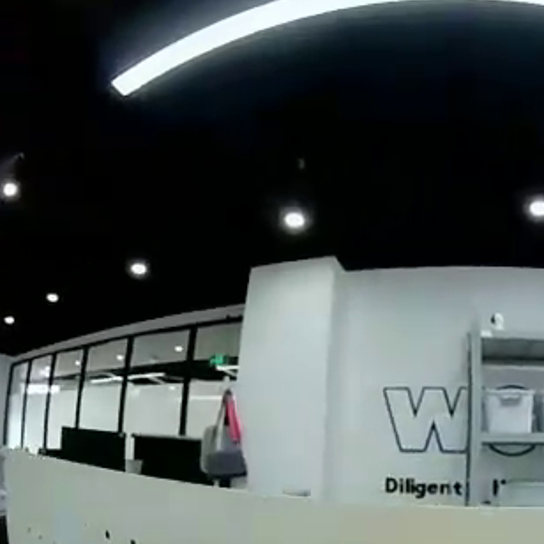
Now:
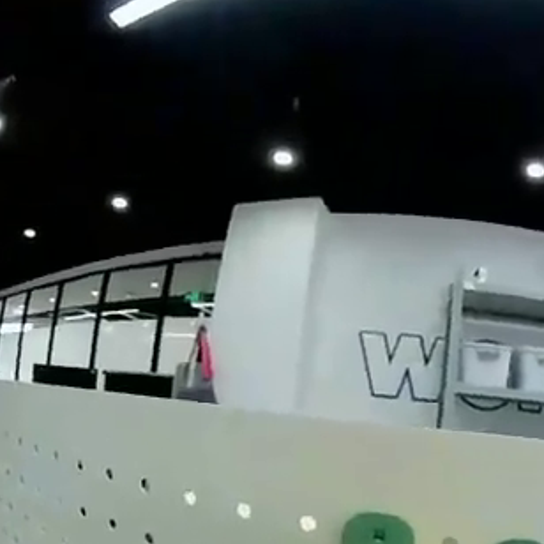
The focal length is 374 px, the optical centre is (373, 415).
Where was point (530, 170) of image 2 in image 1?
[533, 209]
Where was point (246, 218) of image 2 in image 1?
[263, 280]
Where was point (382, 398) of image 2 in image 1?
[410, 452]
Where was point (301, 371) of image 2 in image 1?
[327, 431]
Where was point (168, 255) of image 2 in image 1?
[191, 319]
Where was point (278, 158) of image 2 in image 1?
[289, 220]
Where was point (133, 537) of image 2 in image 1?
out of view
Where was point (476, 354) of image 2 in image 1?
[499, 401]
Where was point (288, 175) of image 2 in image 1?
[301, 237]
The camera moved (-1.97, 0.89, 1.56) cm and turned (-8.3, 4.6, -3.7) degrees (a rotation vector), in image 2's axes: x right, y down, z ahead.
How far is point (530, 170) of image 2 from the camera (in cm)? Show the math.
In image 1: (533, 209)
Lens distortion: too large to triangulate
Depth ~ 186.1 cm
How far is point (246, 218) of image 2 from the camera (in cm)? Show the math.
In image 1: (263, 280)
Lens distortion: too large to triangulate
Depth ~ 243.6 cm
